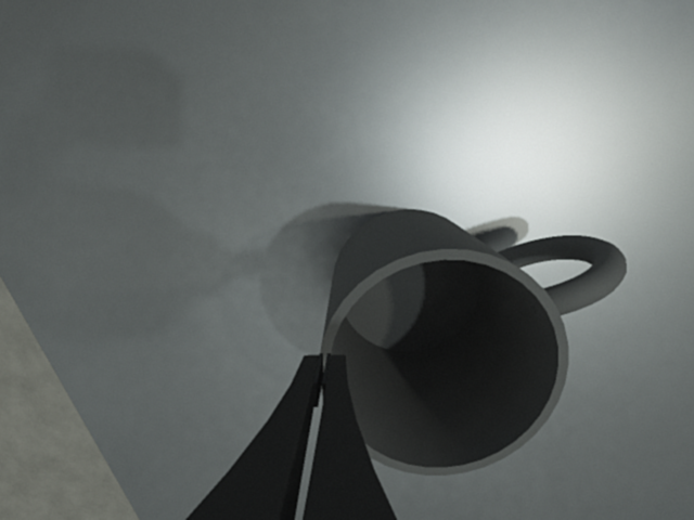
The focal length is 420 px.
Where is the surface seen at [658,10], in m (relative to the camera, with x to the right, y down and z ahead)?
(0.131, -0.105, 0.171)

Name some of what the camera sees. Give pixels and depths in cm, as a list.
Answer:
- mug (454, 337): 20.2 cm

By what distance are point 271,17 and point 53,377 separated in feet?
4.032

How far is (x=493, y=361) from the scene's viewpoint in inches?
6.43

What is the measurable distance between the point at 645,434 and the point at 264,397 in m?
0.208

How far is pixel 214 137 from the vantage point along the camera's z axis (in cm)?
18.7

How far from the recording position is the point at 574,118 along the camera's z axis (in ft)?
0.598

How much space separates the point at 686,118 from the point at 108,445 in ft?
1.069

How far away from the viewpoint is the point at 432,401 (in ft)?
0.541

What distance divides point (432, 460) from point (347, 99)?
146 mm

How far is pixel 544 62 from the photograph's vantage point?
0.177 m

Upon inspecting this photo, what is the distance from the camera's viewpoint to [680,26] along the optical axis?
6.79 inches

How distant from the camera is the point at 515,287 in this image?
0.141 m

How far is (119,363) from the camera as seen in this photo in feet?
0.706

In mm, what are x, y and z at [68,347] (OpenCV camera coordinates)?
(-138, 43, 213)
